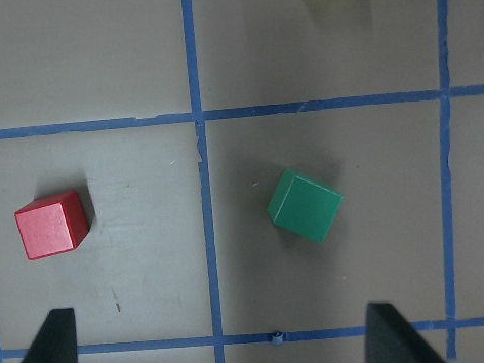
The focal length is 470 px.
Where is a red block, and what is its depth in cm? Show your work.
Location: (52, 226)
Opposite edges: (20, 235), (84, 215)
Size in the image = √((84 - 20)² + (235 - 215)²) = 67 px
Physical size ≈ 6.4 cm
Depth = focal length · physical size / size in the image = 470 · 6.4 / 67 = 44.9 cm
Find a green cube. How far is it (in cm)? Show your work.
Location: (304, 207)
Opposite edges: (275, 193), (334, 220)
Size in the image = √((334 - 275)² + (220 - 193)²) = 65 px
Physical size ≈ 5.8 cm
Depth = focal length · physical size / size in the image = 470 · 5.8 / 65 = 41.9 cm
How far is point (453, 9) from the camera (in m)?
0.456
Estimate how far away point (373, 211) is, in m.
0.481
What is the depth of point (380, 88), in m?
0.467
